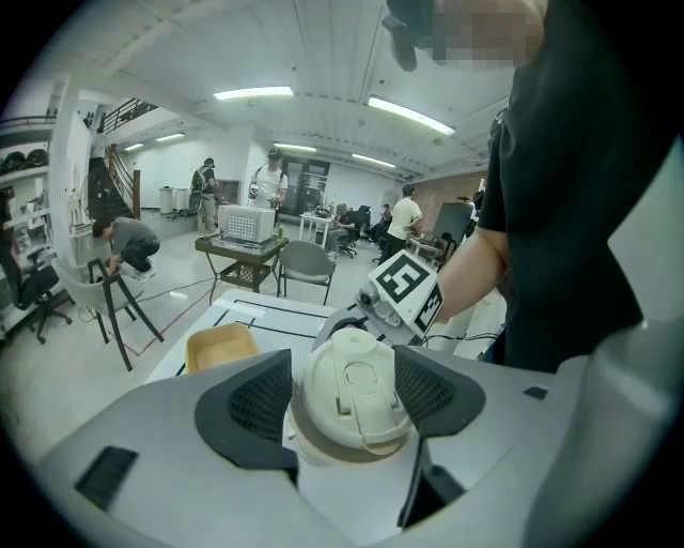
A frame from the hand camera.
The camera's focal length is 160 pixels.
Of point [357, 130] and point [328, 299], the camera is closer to point [328, 299].
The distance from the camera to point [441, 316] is 28 cm.
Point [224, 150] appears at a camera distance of 319 cm.
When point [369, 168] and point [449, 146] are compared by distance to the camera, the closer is point [449, 146].
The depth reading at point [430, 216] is 407 cm.
